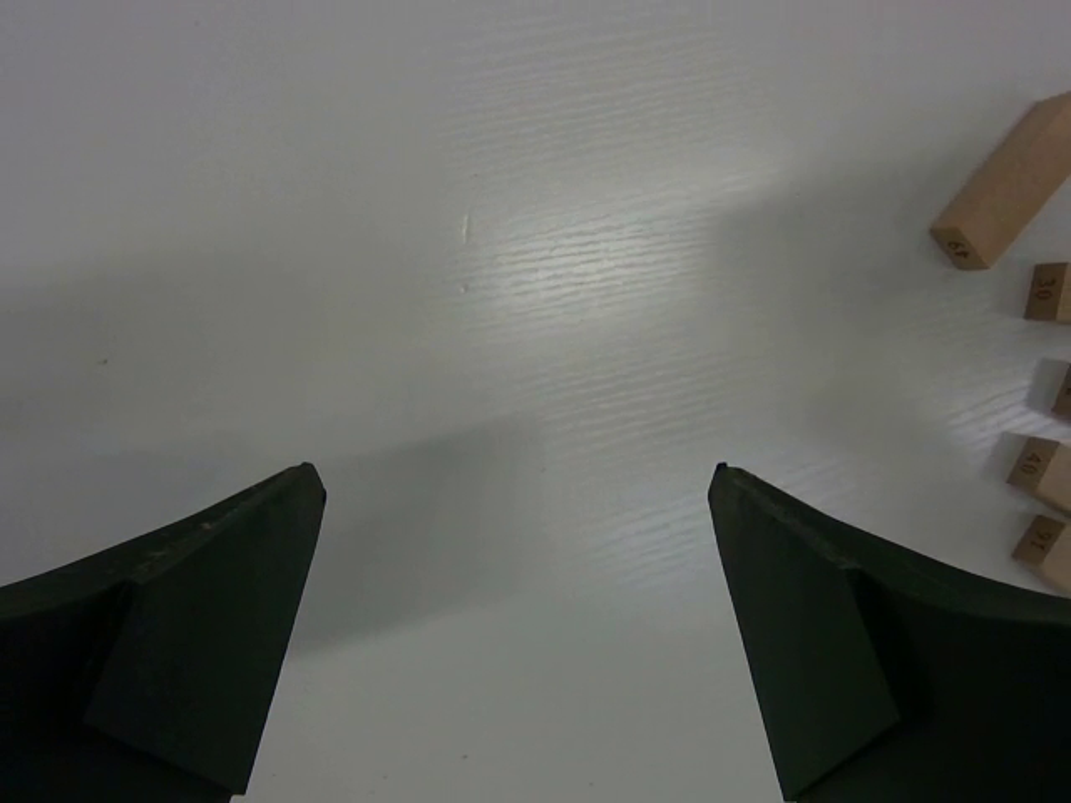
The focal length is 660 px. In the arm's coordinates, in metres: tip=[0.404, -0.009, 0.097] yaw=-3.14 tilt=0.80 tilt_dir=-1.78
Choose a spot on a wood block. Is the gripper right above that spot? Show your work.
Wood block: pixel (1028, 166)
Spot straight below the gripper: (470, 431)
Gap right in the image ≈ 0.225 m
Gap up in the image ≈ 0.101 m
Image right, in the arm's axes = (cos(yaw), sin(yaw)) = (cos(-3.14), sin(-3.14)) = (-1.000, -0.002)
Image up, in the arm's axes = (-sin(yaw), cos(yaw)) = (0.002, -1.000)
Move = gap right * image right + gap up * image up = 0.225 * (-1.000, -0.002) + 0.101 * (0.002, -1.000) = (-0.225, -0.101) m
New position = tip + move = (0.404, -0.009) + (-0.225, -0.101) = (0.179, -0.110) m
Length of the move = sqrt((-0.225)^2 + (-0.101)^2) = 0.247 m
Lined up (within 0.02 m)? 0.247 >= 0.02, so no
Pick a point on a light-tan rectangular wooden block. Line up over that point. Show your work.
Light-tan rectangular wooden block: pixel (1043, 467)
Spot straight below the gripper: (470, 431)
Gap right in the image ≈ 0.255 m
Gap up in the image ≈ -0.025 m
Image right, in the arm's axes = (cos(yaw), sin(yaw)) = (cos(-3.14), sin(-3.14)) = (-1.000, -0.002)
Image up, in the arm's axes = (-sin(yaw), cos(yaw)) = (0.002, -1.000)
Move = gap right * image right + gap up * image up = 0.255 * (-1.000, -0.002) + (-0.025) * (0.002, -1.000) = (-0.255, 0.024) m
New position = tip + move = (0.404, -0.009) + (-0.255, 0.024) = (0.149, 0.015) m
Length of the move = sqrt((-0.255)^2 + 0.024^2) = 0.256 m
Lined up before moving (within 0.02 m)? 0.256 >= 0.02, so no
